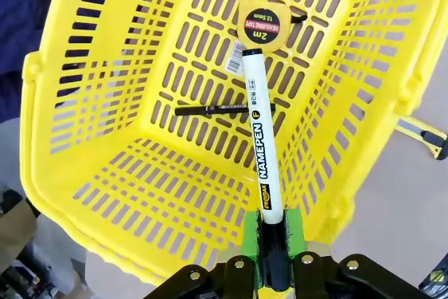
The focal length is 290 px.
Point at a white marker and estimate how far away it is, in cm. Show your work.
Pixel: (260, 116)
Opposite edges: (252, 49), (274, 223)
Apparent size = √((274 − 252)² + (223 − 49)²) = 175 px
Real size ≈ 8.2 cm
Distance = focal length × real size / apparent size = 290 × 8.2 / 175 = 13.6 cm
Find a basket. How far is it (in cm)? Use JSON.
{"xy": [151, 186], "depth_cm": 29.7}
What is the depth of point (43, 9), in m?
0.291
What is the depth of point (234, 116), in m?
0.361
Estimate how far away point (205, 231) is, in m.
0.278
